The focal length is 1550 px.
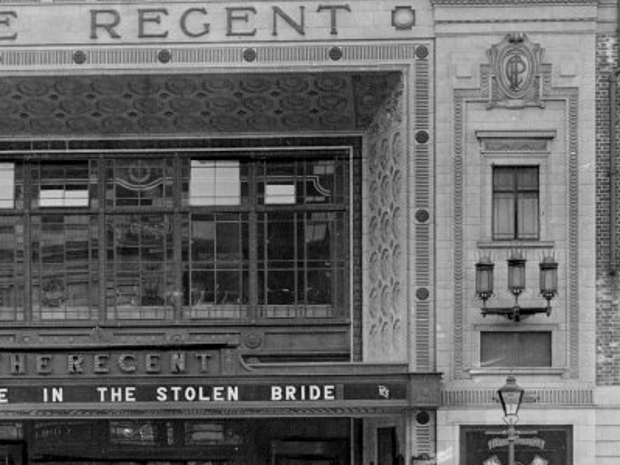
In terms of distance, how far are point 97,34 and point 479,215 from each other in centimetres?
740

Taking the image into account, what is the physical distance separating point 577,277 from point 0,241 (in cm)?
1104

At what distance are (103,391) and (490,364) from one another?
263 inches

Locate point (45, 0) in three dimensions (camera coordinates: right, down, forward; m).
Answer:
(-4.65, -4.08, 27.26)

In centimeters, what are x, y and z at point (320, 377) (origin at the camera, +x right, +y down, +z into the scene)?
(19, 245, 2652)

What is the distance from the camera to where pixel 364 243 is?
29446 mm

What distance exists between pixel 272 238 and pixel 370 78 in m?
4.04

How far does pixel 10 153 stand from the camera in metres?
29.8

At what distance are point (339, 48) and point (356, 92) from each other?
127cm

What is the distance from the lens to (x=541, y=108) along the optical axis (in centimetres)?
2669

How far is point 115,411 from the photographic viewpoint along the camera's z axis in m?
27.0

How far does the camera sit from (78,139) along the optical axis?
97.2 ft

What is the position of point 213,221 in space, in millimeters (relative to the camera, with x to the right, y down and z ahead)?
(-1840, -211, 29761)

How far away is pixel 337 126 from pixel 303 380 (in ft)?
17.2

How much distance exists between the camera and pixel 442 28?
26.7m

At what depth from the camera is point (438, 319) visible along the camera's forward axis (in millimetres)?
26916

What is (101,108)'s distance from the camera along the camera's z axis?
93.8 ft

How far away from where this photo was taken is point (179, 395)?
26.8 m
